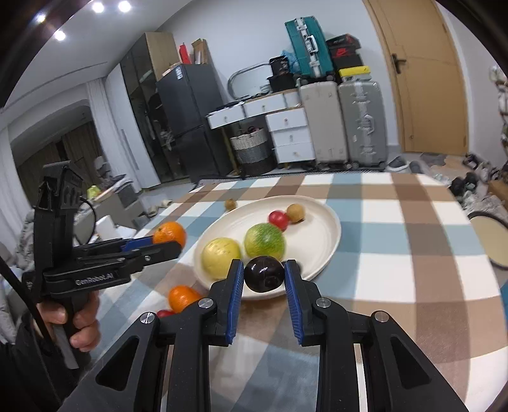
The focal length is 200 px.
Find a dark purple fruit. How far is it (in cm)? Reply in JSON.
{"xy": [263, 273], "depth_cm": 11.7}
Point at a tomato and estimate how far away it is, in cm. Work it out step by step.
Location: (277, 218)
Edges: (270, 213), (288, 224)
Apparent span = √((288 - 270)² + (224 - 213)²) = 21 px
Real span ≈ 3.0 cm
Distance = focal length · real span / apparent span = 200 · 3.0 / 21 = 28.6 cm
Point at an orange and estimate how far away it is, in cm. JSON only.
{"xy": [180, 296], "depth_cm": 17.6}
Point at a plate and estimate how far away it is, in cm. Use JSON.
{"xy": [313, 239], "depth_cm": 24.9}
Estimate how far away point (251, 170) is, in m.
1.89
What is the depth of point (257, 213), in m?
0.33
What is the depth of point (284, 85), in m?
1.36
